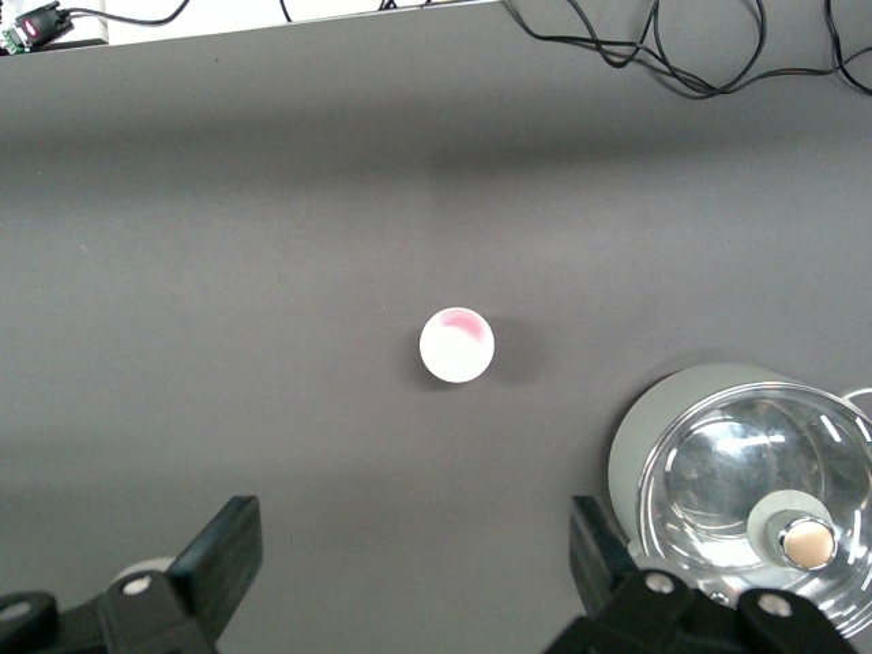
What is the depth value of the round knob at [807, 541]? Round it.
41 centimeters
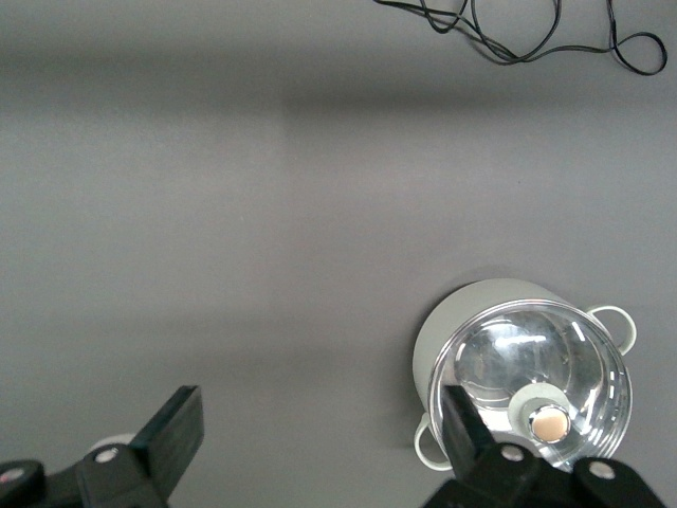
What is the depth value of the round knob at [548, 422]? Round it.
42 centimeters
